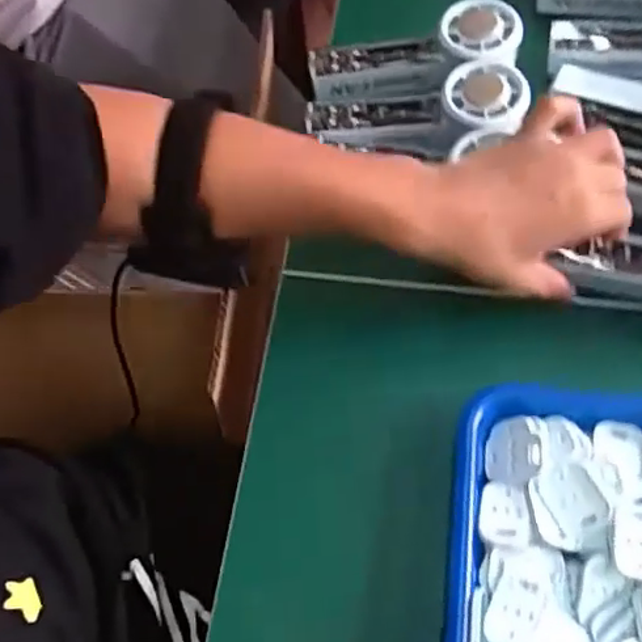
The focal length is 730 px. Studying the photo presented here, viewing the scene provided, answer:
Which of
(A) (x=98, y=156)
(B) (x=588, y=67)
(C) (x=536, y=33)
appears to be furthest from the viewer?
(C) (x=536, y=33)

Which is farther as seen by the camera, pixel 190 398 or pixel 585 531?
pixel 190 398

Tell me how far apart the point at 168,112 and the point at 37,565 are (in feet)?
0.853

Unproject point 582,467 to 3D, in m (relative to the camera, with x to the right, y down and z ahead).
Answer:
(0.147, 0.082, 0.394)

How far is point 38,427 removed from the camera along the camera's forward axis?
0.534 meters

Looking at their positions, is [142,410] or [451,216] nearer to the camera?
[451,216]

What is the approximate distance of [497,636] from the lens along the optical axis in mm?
367

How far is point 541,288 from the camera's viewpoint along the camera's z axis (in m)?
0.424

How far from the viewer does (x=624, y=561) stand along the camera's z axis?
1.211 feet

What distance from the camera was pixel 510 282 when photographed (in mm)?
413

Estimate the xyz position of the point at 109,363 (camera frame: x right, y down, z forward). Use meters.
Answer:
(-0.149, 0.031, 0.538)

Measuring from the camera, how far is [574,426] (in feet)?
1.361

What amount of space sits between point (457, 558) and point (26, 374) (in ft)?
1.058

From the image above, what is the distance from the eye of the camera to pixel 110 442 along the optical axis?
547 millimetres

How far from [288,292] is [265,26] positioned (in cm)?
24.2

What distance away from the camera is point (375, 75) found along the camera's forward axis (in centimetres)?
53.8

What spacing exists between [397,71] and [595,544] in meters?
0.353

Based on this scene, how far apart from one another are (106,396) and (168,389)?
43 mm

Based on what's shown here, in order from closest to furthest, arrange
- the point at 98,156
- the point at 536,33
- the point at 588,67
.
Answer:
the point at 98,156 → the point at 588,67 → the point at 536,33

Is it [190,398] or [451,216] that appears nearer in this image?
[451,216]

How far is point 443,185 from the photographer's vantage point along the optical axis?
39.0 centimetres

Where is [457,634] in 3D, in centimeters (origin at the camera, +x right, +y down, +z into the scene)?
(7.4, 16.9, 38.2)

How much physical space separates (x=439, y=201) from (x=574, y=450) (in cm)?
16.1
